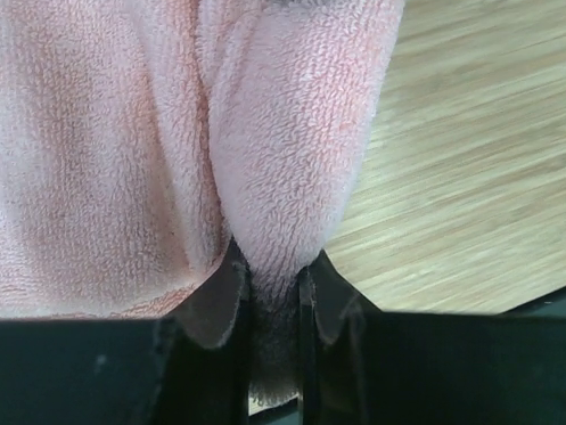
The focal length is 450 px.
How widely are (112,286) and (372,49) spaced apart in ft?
0.332

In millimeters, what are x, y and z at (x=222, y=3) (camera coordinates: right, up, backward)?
(-16, 55, -116)

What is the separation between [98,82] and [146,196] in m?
0.035

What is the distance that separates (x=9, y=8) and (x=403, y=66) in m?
0.127

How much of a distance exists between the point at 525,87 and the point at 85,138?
16.8 cm

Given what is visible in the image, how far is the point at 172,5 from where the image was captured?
119mm

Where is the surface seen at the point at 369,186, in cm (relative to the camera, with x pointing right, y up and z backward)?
(3.4, 1.0, -17.5)

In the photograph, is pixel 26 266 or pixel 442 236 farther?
pixel 442 236

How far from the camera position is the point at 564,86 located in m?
0.184

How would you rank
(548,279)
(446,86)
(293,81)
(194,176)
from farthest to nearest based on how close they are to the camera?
(548,279) → (446,86) → (194,176) → (293,81)

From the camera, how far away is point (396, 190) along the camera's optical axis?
0.179 m

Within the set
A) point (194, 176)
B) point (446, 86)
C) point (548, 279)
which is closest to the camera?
point (194, 176)

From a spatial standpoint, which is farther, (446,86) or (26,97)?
(446,86)

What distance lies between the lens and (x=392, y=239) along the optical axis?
0.606 feet

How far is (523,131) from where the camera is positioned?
18.5cm

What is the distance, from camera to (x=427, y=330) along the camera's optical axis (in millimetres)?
34

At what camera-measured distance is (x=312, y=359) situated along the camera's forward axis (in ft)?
0.247

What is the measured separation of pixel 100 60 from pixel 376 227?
0.117 metres

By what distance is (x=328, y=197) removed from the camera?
10.7cm

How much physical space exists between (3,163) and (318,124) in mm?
88

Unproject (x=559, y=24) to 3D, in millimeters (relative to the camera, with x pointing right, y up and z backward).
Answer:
(113, 76, -175)

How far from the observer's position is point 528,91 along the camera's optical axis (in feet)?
0.591
